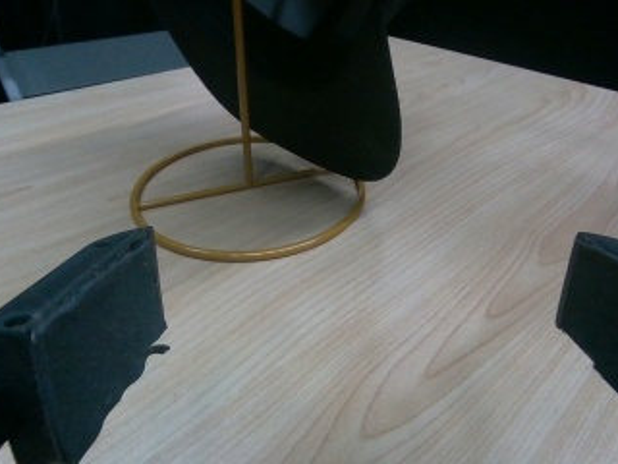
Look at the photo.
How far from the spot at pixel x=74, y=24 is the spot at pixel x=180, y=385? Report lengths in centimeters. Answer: They're about 199.3 cm apart.
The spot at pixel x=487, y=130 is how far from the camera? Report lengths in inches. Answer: Approximately 15.1 in.
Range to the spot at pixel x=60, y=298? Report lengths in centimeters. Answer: It's 6.4 cm away.
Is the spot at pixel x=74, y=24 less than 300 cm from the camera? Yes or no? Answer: yes
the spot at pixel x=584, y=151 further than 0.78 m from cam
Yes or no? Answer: no
